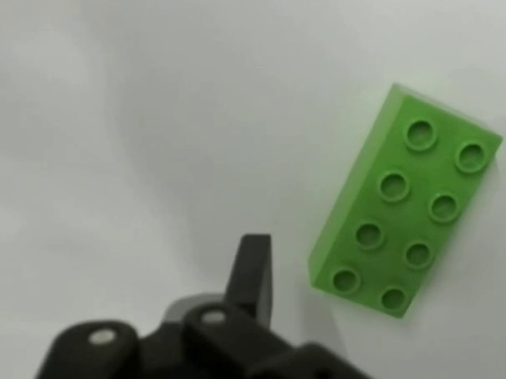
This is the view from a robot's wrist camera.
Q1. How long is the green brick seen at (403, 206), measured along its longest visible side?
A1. ~6.5cm

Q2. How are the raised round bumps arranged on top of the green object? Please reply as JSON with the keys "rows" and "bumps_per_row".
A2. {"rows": 4, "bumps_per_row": 2}

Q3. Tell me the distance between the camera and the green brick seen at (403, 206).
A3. ~17.9cm

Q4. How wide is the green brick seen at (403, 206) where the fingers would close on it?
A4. ~3.6cm

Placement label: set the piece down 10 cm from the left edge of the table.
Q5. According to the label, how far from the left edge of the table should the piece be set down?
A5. The label says it should be set down 10 cm from the left edge of the table.

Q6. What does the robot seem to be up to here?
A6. Reaching to pick up a toy brick

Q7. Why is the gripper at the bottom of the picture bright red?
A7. The gripper isn't red; it is black.

